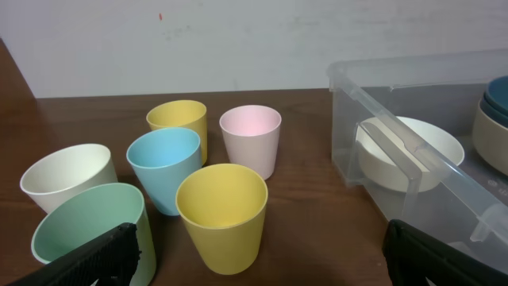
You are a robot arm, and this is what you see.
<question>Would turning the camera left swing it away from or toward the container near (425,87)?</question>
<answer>Away from.</answer>
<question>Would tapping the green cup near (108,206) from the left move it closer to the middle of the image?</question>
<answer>Yes.</answer>
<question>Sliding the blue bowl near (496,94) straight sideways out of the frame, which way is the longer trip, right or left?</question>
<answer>Left.</answer>
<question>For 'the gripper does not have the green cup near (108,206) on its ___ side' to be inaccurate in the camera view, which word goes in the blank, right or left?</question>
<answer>Left.</answer>
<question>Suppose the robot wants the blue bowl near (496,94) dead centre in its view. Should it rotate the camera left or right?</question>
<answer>Right.</answer>
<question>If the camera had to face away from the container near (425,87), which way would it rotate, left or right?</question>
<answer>Left.</answer>
